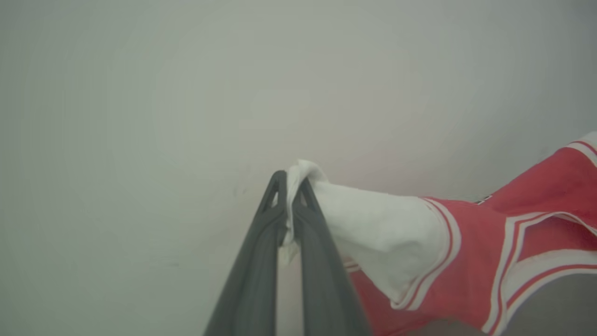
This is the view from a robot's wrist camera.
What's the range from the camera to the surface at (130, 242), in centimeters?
Estimated at 29.7 centimeters.

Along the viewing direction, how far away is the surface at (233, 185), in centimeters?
Approximately 30.6 centimeters.

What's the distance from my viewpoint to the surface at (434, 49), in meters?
0.318 meters.

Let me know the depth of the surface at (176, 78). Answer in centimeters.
It's roughly 25.0 centimeters from the lens.

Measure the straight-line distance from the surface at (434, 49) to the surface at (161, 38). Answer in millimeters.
It's about 351 millimeters.

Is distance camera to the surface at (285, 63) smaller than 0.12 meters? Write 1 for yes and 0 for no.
0

